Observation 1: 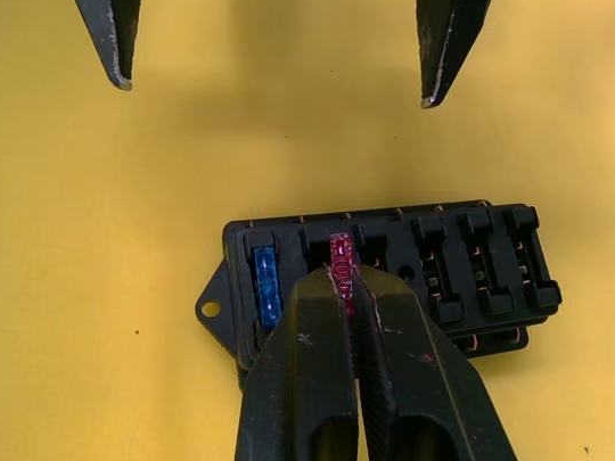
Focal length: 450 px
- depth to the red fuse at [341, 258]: 9.7 cm
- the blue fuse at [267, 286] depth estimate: 11.4 cm
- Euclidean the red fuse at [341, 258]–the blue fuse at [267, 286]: 2.6 cm
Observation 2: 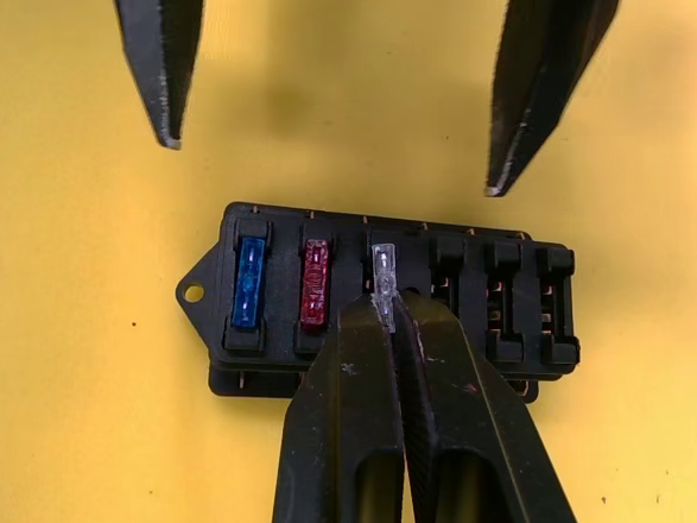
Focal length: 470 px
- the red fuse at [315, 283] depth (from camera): 11.4 cm
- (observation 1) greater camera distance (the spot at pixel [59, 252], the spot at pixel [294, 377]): the spot at pixel [59, 252]
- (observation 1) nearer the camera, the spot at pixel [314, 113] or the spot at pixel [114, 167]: the spot at pixel [114, 167]
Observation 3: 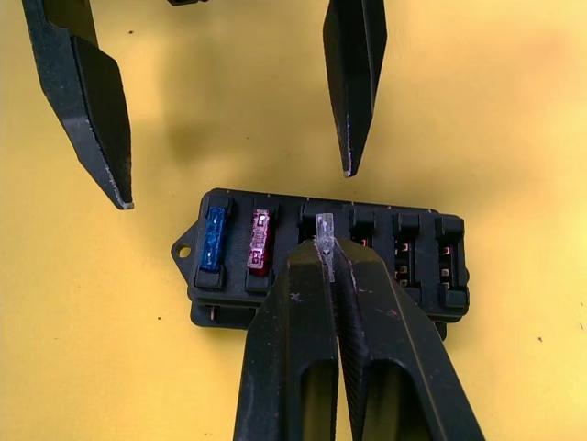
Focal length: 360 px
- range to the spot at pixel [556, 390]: 13.7 cm
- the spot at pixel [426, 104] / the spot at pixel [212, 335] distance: 13.9 cm
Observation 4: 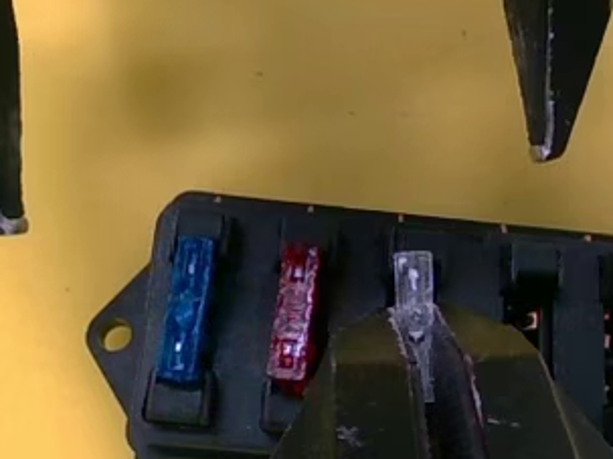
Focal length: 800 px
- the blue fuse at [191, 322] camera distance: 11.7 cm
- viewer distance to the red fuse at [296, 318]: 11.8 cm
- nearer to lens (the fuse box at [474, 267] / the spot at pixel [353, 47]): the fuse box at [474, 267]
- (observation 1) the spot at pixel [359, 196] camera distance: 15.1 cm
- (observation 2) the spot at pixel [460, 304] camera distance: 12.0 cm
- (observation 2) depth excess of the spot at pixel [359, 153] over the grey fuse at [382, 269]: 4.1 cm
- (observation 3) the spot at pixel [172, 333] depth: 13.3 cm
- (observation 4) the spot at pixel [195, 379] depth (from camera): 11.4 cm
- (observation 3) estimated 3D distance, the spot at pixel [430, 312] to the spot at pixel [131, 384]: 10.8 cm
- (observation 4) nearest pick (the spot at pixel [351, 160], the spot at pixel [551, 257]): the spot at pixel [551, 257]
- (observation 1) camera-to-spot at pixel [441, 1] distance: 10.4 cm
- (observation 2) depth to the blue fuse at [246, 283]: 11.2 cm
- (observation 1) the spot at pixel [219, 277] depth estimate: 12.3 cm
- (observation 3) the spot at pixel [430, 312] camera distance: 12.5 cm
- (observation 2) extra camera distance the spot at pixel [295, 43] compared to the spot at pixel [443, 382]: 8.6 cm
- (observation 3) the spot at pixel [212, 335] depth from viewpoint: 13.4 cm
